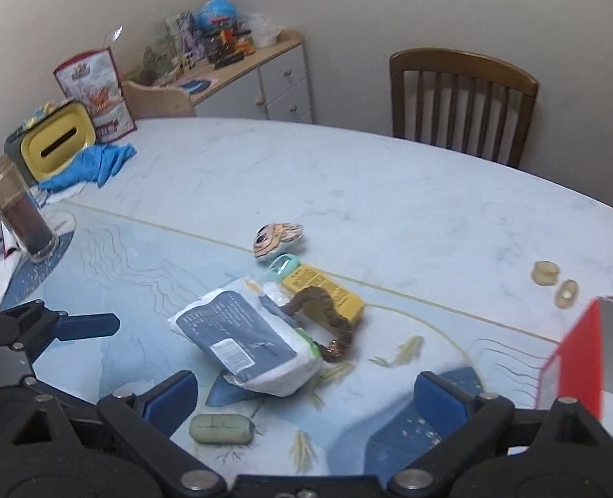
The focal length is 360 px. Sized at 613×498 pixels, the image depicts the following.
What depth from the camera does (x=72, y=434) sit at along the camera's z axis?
0.06 m

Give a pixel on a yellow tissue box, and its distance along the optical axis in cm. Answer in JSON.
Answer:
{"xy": [54, 143], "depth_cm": 61.7}

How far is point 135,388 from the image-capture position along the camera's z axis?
30.5 cm

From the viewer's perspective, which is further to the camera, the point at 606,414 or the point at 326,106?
the point at 326,106

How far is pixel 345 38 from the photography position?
3.527 ft

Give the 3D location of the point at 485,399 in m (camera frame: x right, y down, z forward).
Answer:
(0.049, 0.040, 0.084)

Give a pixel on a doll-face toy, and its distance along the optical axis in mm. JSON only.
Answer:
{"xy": [277, 239], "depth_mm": 387}

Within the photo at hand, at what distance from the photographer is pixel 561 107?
2.895 ft

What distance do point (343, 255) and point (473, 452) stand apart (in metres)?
0.34

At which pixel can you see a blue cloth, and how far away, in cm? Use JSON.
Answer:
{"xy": [92, 162], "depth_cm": 61.5}

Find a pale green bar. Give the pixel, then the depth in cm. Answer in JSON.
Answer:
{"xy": [220, 429], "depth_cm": 25.6}

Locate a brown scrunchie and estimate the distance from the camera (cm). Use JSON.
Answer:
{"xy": [328, 316], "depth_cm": 28.8}

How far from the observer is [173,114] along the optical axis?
78.7cm

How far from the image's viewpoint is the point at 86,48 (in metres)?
0.75

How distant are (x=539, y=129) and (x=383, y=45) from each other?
1.894 ft

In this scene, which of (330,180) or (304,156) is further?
(304,156)

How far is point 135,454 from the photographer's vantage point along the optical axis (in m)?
0.06

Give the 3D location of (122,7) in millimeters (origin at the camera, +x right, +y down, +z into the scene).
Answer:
(-536, -735, 795)

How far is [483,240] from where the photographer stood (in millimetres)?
390

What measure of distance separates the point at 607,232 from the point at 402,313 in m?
0.35

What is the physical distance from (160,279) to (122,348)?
0.10 m

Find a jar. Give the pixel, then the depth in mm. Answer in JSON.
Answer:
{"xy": [18, 214], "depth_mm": 418}

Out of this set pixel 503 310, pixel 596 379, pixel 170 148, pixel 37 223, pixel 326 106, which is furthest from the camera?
pixel 326 106
